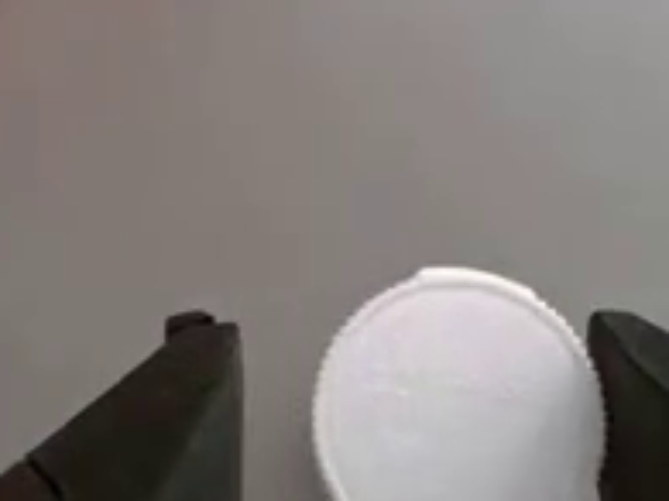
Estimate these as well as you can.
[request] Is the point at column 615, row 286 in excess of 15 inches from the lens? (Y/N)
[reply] N.
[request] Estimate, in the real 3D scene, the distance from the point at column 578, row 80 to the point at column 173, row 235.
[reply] Around 2.5 inches.
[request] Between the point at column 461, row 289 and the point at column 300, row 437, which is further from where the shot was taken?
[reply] It would be the point at column 300, row 437.
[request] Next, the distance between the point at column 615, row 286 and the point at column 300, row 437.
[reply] About 2.0 inches.
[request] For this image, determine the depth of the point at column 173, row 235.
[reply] Around 6.3 inches.
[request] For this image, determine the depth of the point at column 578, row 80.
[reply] 6.5 inches, roughly.
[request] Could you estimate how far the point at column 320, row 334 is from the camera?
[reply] 6.2 inches, roughly.
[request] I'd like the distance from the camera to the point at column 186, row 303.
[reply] Close to 6.2 inches.
